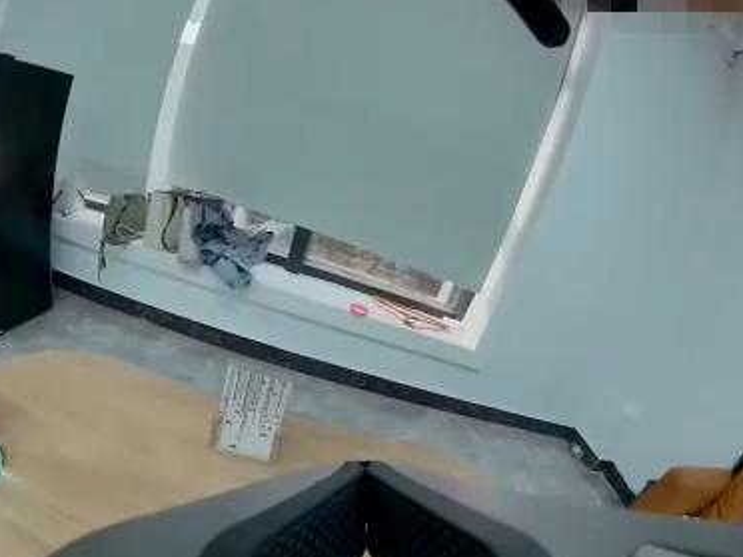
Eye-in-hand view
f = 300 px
Prompt: Give me the width of the small card stand, please. Answer in cm.
Response: It's about 9.6 cm across.

Prompt: What's the depth to the small card stand in cm?
Response: Its depth is about 40.7 cm.

